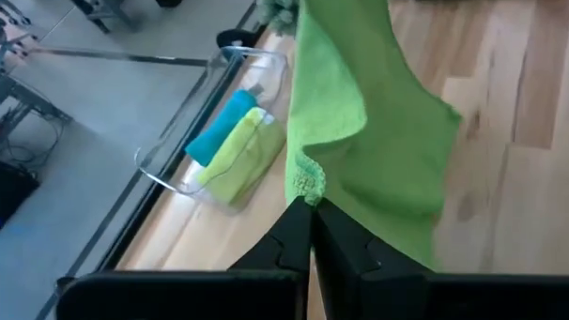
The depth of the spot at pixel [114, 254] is 0.519 m.
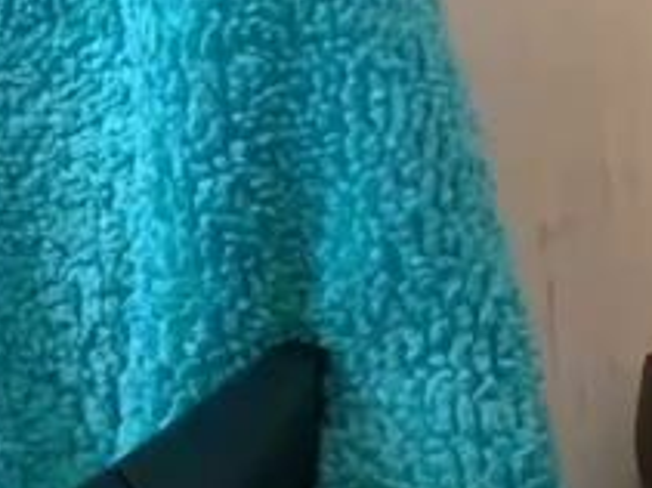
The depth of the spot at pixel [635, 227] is 0.121 m.
